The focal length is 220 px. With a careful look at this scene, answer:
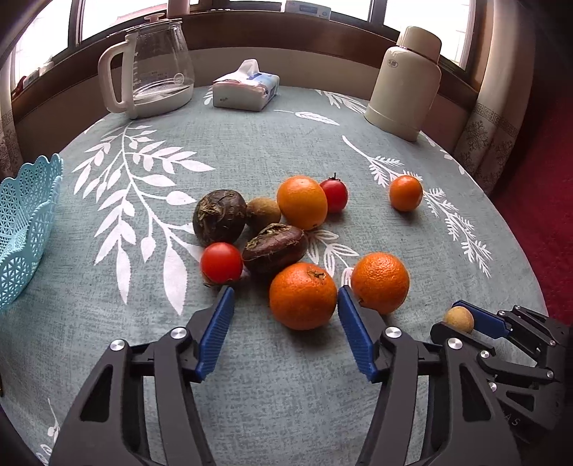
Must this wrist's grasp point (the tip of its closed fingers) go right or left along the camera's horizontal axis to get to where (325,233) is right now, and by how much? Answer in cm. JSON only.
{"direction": "right", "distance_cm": 3.3}

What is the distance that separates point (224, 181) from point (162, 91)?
283 millimetres

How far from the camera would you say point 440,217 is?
21.8cm

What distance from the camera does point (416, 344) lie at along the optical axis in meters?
0.07

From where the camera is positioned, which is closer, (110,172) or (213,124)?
(110,172)

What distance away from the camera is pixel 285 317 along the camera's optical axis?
10.8cm

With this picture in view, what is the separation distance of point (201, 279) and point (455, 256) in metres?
0.24

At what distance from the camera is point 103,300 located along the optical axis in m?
0.11

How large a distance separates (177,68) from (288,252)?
402mm

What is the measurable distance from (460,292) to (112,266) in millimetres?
296

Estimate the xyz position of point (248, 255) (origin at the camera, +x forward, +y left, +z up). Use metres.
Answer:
(0.126, 0.021, -0.012)

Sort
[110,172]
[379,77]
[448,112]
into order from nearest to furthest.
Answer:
[110,172]
[379,77]
[448,112]

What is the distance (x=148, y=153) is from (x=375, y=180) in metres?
0.28

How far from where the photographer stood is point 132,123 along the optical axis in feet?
0.92

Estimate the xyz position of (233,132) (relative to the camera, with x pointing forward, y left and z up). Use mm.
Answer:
(260, 66, 133)

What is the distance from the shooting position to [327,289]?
10.8cm

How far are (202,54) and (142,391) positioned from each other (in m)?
0.66

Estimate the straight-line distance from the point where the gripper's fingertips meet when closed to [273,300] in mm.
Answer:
21

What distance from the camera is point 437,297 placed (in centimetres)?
14.8

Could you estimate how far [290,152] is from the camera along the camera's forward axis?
0.25 m

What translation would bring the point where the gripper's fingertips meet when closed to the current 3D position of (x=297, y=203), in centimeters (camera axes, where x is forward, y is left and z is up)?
(2.7, -0.9, 5.7)

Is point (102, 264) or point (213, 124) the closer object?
point (102, 264)

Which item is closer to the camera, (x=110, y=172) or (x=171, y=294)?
(x=171, y=294)

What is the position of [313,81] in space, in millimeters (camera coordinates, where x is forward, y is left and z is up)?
(515, -83, 440)

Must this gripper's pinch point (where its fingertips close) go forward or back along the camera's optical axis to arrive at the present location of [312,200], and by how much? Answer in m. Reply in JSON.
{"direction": "forward", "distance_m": 0.028}

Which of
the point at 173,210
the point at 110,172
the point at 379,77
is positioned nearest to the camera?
the point at 173,210

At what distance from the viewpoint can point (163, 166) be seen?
0.21 meters
